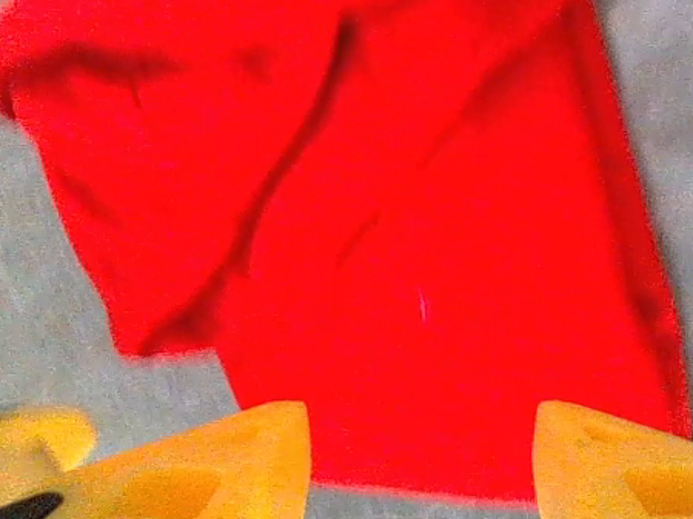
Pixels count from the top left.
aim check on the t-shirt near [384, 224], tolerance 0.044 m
yes
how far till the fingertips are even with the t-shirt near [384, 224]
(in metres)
I'd say 0.096 m.
